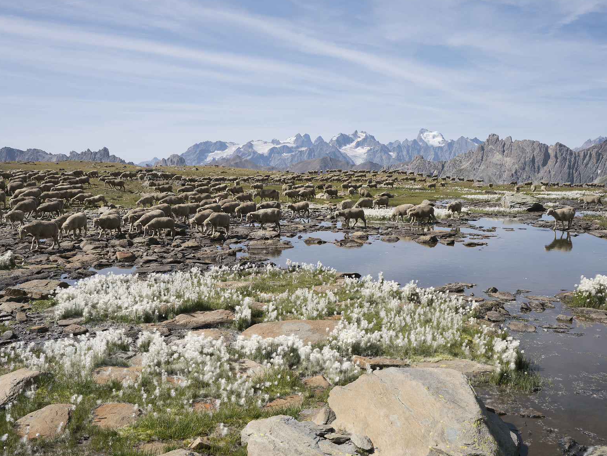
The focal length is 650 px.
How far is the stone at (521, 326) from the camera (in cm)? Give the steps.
Edges: (508, 325), (535, 329)
Real size ≈ 34.3 cm
Apparent size = √((535 − 508)² + (329 − 325)²) = 27 px
Distance from the camera = focal length × real size / apparent size = 650 × 34.3 / 27 = 825.7 cm
